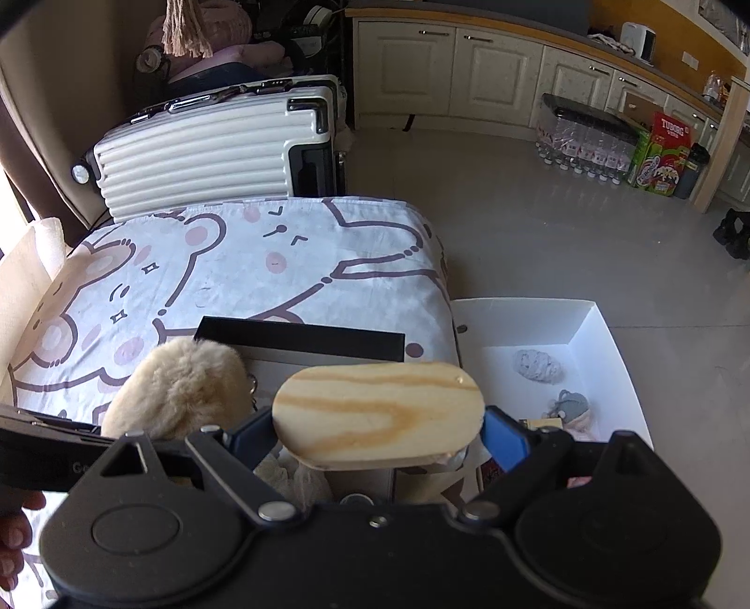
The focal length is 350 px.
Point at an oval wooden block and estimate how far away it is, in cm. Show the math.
Pixel: (371, 415)
Endpoints: (273, 421), (484, 411)
Size in pixels = sqrt((484 - 273)^2 + (421 - 411)^2) = 211 px
True size ≈ 8.1 cm
Distance = focal length * true size / size in pixels = 350 * 8.1 / 211 = 13.4 cm
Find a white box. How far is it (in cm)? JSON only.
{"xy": [493, 328], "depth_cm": 55.0}
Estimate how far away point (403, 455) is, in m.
0.120
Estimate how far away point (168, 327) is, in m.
0.394
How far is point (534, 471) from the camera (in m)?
0.068
